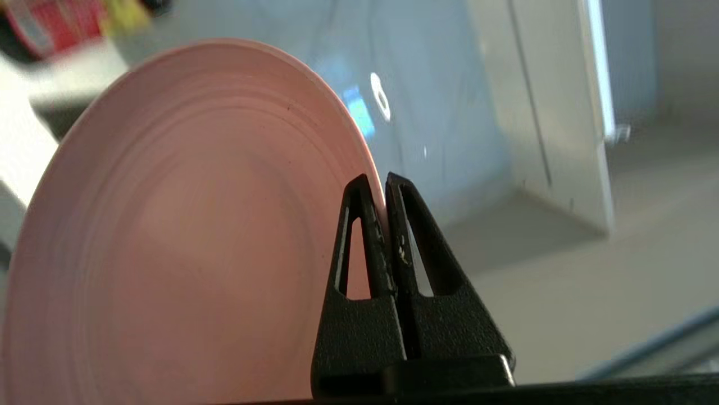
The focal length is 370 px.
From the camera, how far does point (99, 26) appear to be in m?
0.394

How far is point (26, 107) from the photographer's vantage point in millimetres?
383
